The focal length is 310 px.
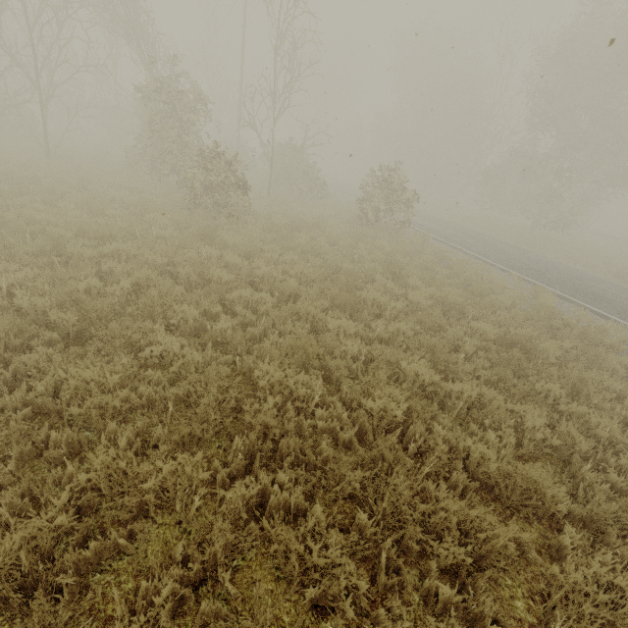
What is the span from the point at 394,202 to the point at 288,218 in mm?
5990

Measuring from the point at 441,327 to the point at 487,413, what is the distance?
3130 millimetres

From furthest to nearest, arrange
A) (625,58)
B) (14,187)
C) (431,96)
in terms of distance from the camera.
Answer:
1. (431,96)
2. (625,58)
3. (14,187)

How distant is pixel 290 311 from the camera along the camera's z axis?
6.35 meters

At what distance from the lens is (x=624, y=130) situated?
22.6 metres

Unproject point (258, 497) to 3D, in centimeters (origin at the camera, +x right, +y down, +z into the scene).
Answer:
(-59, 193, 331)

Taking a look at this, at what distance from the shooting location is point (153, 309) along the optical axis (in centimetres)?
561

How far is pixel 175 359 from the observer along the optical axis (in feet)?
15.5

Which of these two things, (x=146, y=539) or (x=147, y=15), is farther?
(x=147, y=15)

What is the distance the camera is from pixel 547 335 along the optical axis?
8102 mm

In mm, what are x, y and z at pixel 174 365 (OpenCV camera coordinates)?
(-1960, 722, 4402)

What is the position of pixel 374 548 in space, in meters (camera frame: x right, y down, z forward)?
(0.59, 2.30, 3.08)

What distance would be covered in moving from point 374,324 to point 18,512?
5.91m

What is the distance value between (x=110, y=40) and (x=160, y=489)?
32.3m

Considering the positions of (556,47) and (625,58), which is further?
(556,47)

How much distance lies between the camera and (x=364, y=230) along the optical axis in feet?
49.2

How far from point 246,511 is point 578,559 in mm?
3389

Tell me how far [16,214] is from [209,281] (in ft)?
20.3

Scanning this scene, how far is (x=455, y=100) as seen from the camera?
105ft

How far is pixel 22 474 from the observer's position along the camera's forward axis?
3189 mm

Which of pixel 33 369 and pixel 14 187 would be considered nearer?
pixel 33 369

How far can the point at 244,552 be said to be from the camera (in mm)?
2932

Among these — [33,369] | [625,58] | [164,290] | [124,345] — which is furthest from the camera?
[625,58]
